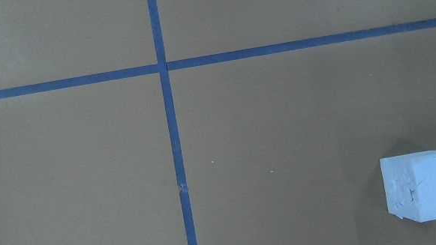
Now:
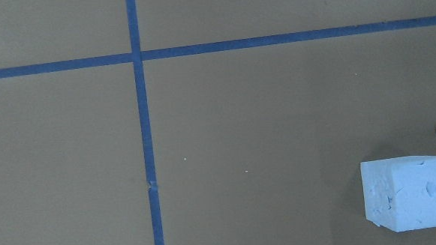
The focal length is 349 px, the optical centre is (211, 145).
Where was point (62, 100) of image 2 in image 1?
[95, 111]
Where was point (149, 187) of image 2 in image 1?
[180, 190]
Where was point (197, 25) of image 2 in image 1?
[219, 36]
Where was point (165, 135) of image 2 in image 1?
[193, 140]
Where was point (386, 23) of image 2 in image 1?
[396, 26]
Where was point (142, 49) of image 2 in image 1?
[167, 60]
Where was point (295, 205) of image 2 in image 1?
[319, 202]
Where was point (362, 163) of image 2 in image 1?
[381, 160]
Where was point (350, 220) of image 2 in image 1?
[372, 214]
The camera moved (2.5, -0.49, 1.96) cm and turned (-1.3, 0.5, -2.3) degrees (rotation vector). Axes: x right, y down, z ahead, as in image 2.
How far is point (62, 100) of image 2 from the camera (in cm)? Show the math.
Match in image 1: (95, 111)
Lens distortion: small
Corrected for the turn = (95, 111) rotated by (1.3, -0.5, 2.3) degrees = (93, 98)
Disparity in x = 93 - 62 = 31 px
Pixels from centre = 93 - 211 = -118 px
Depth = (focal length × move right - pixels from centre × move ahead) / disparity = (349 × 2.5 - (-118) × 1.96) / 31 = (872.5 - (-231.28)) / 31 = 1103.78 / 31 = 35.6 cm
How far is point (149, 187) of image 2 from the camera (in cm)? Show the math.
Match in image 1: (180, 190)
Lens distortion: small
Corrected for the turn = (180, 190) rotated by (1.3, -0.5, 2.3) degrees = (175, 181)
Disparity in x = 175 - 149 = 26 px
Pixels from centre = 175 - 211 = -36 px
Depth = (focal length × move right - pixels from centre × move ahead) / disparity = (349 × 2.5 - (-36) × 1.96) / 26 = (872.5 - (-70.56)) / 26 = 943.06 / 26 = 36.3 cm
